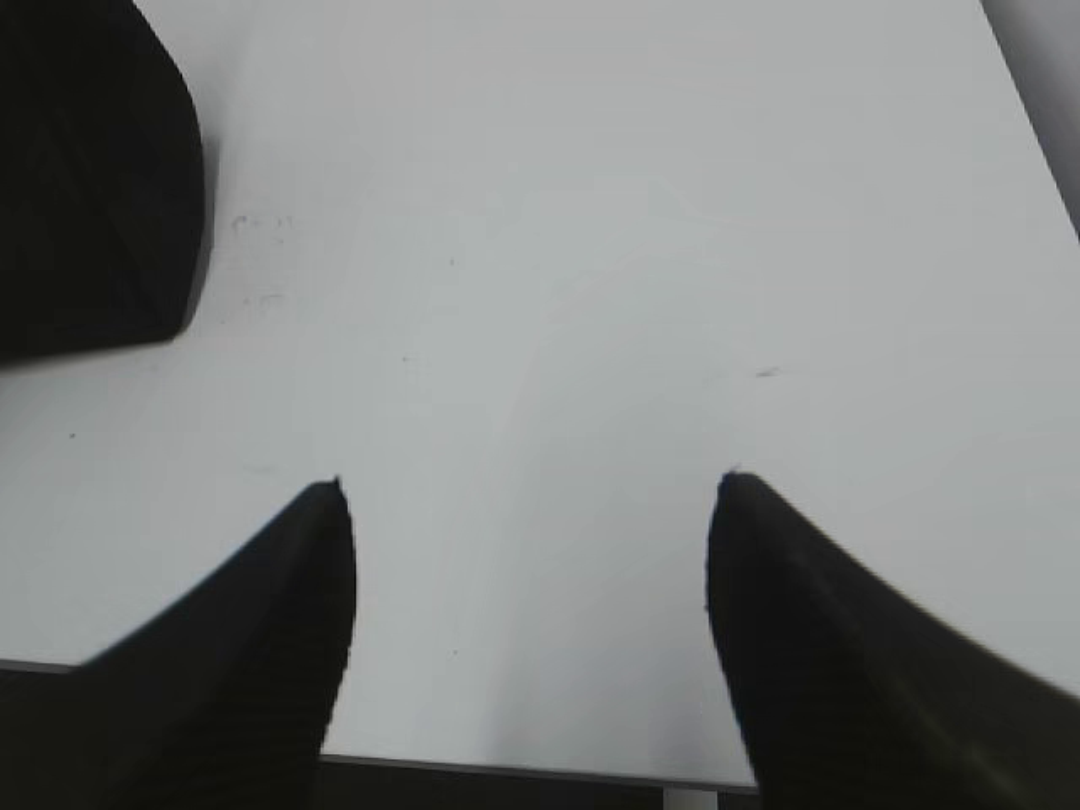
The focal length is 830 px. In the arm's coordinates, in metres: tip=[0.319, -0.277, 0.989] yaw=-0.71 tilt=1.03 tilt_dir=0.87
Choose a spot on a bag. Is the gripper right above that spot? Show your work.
Bag: at (85, 169)
Going straight down, the gripper lands at: (534, 781)
Gap right in the image: about -0.174 m
Gap up in the image: about 0.209 m
Image right, in the arm's axes = (cos(yaw), sin(yaw)) = (cos(-0.71), sin(-0.71)) = (0.758, -0.652)
Image up, in the arm's axes = (-sin(yaw), cos(yaw)) = (0.652, 0.758)
Move = gap right * image right + gap up * image up = -0.174 * (0.758, -0.652) + 0.209 * (0.652, 0.758) = (0.004, 0.272) m
Target = tip + move = (0.319, -0.277) + (0.004, 0.272) = (0.323, -0.005) m
Distance to move = sqrt(0.004^2 + 0.272^2) = 0.272 m
Lined up (within 0.02 m)? 0.272 >= 0.02, so no
